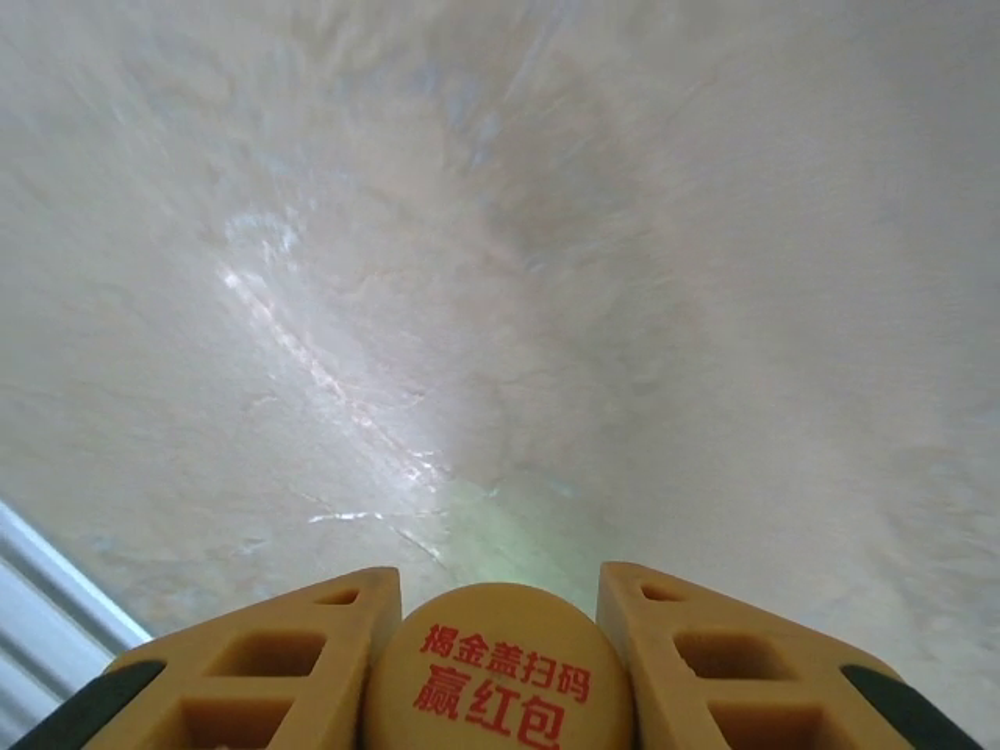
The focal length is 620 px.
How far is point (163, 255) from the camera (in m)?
0.173
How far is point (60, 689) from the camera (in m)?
0.219
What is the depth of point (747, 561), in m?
0.198
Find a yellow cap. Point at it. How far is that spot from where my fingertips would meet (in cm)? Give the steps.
Where the fingertips would meet: pixel (500, 593), depth ≈ 9.4 cm
Yellow cap: pixel (500, 675), depth ≈ 6.7 cm
Forward = object depth − fingertip depth = 6.7 − 9.4 = -2.7 cm
Right of the fingertips ≈ 0.0 cm
Down from the fingertips ≈ -0.1 cm
Distance = √(forward² + right² + down²) = √((-2.7)² + 0.0² + (-0.1)²) = 2.7 cm
